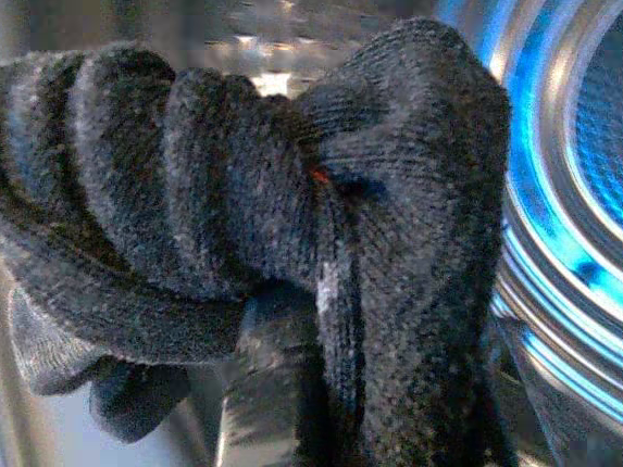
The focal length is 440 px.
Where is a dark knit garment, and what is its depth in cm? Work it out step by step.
Location: (142, 192)
Endpoints: (0, 249), (499, 241)
Span in pixels = √((499 − 0)² + (249 − 241)²) = 499 px
Real span ≈ 7.0 cm
Depth = focal length × real span ÷ span in pixels = 440 × 7.0 ÷ 499 = 6.2 cm
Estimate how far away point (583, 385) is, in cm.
43.6
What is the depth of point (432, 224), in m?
0.056
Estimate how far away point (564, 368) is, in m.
0.447
